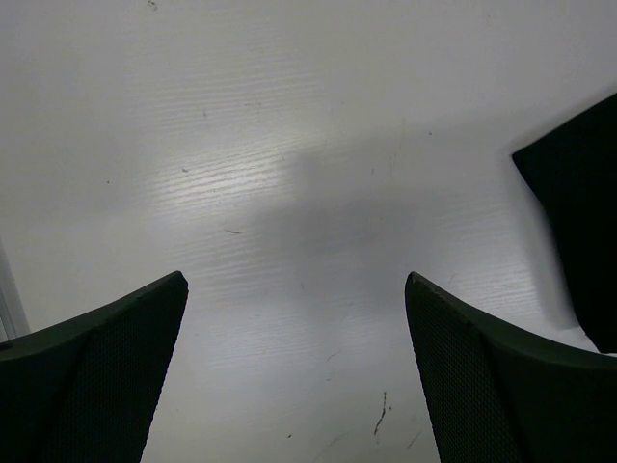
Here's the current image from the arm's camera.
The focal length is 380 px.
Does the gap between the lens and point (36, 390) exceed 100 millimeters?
No

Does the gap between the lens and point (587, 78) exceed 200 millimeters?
Yes

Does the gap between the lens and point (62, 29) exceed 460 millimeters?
No

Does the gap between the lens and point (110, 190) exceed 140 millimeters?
Yes

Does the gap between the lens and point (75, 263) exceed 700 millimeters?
No

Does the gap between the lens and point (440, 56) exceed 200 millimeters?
Yes

